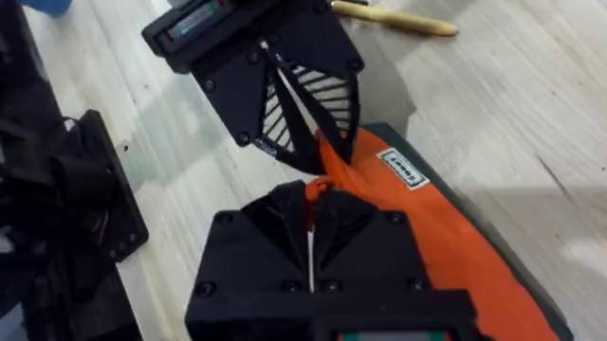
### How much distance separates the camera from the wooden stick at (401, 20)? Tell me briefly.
11.6 inches from the camera.

